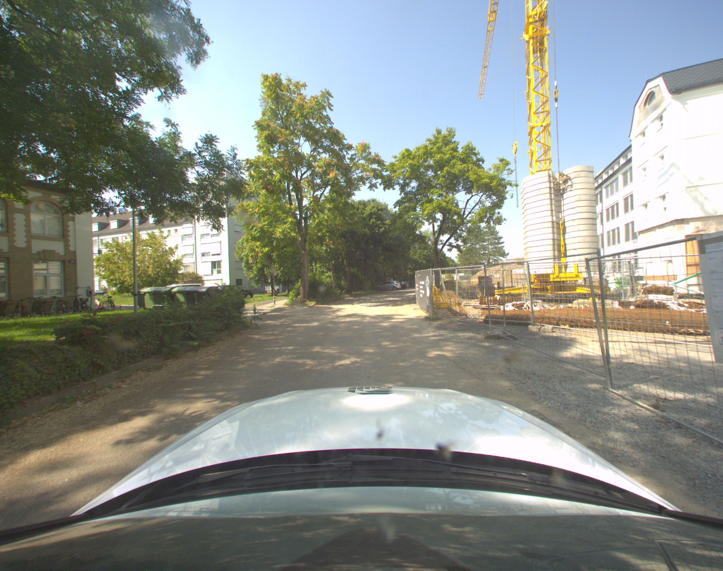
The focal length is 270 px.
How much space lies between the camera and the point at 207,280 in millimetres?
45528

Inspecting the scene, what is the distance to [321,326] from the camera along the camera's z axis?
928cm

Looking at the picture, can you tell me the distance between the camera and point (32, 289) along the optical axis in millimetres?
15490

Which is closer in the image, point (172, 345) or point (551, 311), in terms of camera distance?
point (172, 345)

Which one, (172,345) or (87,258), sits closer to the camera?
(172,345)

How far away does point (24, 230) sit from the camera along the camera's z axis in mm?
15306

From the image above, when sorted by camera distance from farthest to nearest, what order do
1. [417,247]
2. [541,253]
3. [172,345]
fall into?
1. [417,247]
2. [541,253]
3. [172,345]

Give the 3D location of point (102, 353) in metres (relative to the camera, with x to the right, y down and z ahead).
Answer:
(-4.03, 1.05, 4.13)

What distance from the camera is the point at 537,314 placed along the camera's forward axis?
9.31 metres

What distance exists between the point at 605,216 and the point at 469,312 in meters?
52.2

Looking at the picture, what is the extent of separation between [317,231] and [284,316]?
10034 mm

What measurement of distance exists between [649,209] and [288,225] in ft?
119

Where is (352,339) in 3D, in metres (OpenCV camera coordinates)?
(-0.39, 1.46, 7.21)

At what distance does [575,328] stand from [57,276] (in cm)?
2636

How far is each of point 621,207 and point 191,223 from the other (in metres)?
56.2

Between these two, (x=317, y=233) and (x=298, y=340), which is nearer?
(x=298, y=340)

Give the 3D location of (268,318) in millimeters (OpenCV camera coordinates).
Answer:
(-4418, 1524, 12177)

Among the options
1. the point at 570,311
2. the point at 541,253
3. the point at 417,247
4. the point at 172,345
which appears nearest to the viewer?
the point at 172,345

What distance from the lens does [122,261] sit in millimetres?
31532

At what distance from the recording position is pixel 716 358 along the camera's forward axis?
5042 millimetres

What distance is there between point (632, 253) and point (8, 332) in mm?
58151

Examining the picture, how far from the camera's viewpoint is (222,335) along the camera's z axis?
7667 mm

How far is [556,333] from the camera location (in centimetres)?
749
